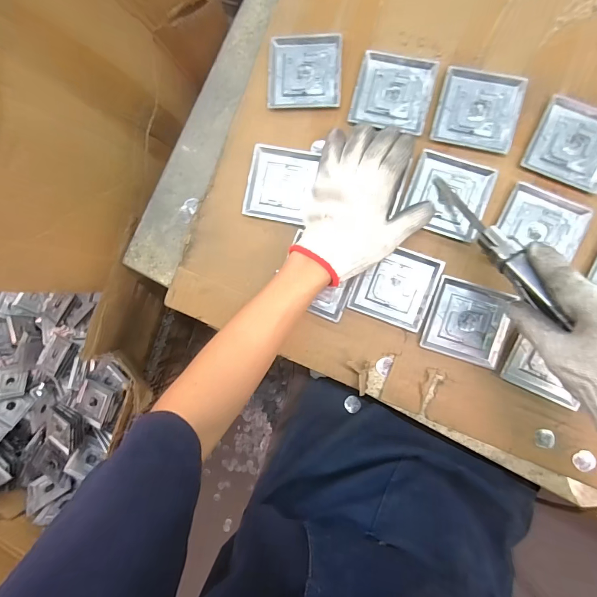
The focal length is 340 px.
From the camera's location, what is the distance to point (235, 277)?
0.438 meters

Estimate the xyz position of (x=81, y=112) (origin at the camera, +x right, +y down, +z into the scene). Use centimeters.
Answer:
(-27.4, -23.5, 42.7)

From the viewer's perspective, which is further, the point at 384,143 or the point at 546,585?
the point at 546,585

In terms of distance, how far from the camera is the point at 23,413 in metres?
0.902

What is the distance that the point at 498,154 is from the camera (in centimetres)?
40.0

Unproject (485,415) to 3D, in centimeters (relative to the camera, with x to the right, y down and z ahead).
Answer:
(22.2, 13.9, 40.4)

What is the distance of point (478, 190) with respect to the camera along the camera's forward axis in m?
0.402

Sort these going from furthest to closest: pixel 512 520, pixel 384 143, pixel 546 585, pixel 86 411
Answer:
pixel 546 585, pixel 86 411, pixel 512 520, pixel 384 143

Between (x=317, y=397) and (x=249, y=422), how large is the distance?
74.6 centimetres

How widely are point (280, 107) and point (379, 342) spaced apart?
322 millimetres

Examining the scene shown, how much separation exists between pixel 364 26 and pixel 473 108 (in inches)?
6.68

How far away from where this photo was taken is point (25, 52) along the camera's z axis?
13.94 inches

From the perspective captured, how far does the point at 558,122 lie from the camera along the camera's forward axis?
1.290 ft

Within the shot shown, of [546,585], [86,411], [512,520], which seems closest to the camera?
[512,520]

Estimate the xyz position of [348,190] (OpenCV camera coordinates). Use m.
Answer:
(0.054, -0.117, 0.368)

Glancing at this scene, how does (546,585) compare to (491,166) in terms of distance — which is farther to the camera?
(546,585)

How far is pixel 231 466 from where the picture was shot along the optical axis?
3.793 ft

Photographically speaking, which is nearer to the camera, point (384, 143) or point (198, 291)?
point (384, 143)

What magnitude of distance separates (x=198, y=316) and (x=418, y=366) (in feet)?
0.943

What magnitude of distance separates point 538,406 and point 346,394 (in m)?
0.229

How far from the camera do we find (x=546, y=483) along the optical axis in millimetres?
393

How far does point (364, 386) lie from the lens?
40.9 cm

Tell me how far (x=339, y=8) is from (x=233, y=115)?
185 mm
